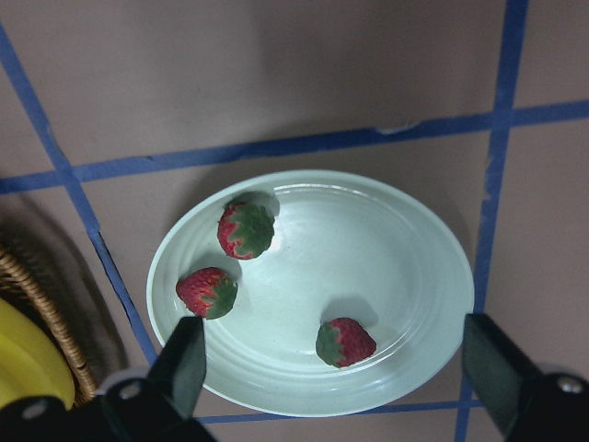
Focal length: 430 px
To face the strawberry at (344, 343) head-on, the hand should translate 1 cm to the right and 6 cm down.
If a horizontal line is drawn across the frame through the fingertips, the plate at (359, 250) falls above it.
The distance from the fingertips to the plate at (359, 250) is 11 cm.
